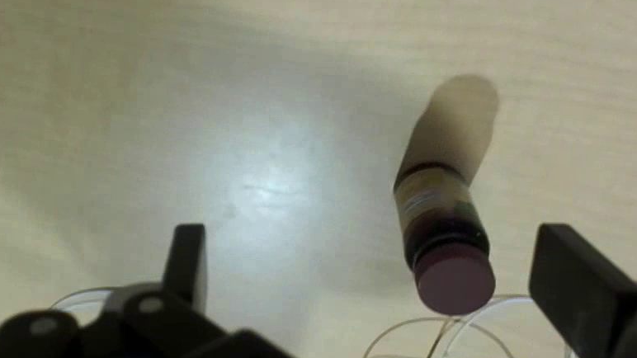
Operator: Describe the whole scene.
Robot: A small dark bottle with a reddish-brown cap and a label stands on a pale wood-grain surface, casting a shadow. Black gripper fingers come in from the lower left and right, and thin, light-coloured loops of wire or cord show near the bottom. A bright patch of light reflects off the surface.
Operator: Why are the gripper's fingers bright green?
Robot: They aren't green; they're black.
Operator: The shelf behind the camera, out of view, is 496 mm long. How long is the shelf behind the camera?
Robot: 496 mm
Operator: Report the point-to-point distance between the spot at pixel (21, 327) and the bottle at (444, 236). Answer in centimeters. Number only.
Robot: 26.6
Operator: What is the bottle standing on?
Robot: A pale wood-grain surface
